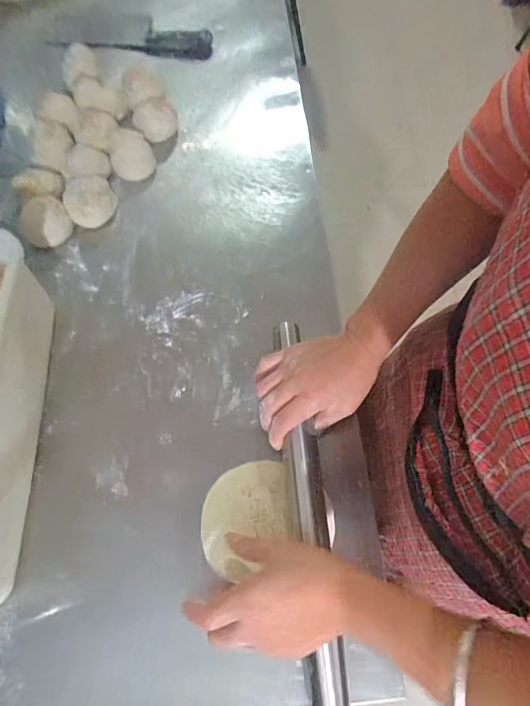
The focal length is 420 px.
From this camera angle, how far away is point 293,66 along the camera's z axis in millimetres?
682

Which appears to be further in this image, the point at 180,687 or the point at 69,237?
the point at 69,237

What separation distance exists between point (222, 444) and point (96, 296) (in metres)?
0.246

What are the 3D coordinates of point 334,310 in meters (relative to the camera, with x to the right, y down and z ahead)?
(0.096, -0.059, 0.583)

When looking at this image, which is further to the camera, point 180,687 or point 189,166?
point 189,166

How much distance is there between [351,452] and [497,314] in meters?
0.362

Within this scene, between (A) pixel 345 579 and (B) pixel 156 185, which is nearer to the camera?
(A) pixel 345 579

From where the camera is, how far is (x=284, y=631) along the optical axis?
1.061 ft

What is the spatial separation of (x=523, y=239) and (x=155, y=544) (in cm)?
41.4

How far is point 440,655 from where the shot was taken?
0.872 ft

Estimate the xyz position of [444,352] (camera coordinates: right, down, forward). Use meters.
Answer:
(0.164, 0.000, 0.383)

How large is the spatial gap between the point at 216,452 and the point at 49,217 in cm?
35.9

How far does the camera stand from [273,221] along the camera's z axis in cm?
57.5

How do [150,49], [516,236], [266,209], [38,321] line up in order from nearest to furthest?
[516,236], [38,321], [266,209], [150,49]

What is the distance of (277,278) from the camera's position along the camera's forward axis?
0.561 metres

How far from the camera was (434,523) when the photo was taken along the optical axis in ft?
1.126

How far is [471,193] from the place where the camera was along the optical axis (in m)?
0.334

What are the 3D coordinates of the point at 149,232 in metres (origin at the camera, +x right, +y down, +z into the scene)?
(-0.153, -0.159, 0.555)

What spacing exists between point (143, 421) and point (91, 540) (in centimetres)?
12.7

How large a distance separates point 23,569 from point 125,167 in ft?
1.659

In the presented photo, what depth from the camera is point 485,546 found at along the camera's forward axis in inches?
12.50

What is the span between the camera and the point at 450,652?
26.5cm

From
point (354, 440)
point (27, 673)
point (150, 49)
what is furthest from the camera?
point (150, 49)
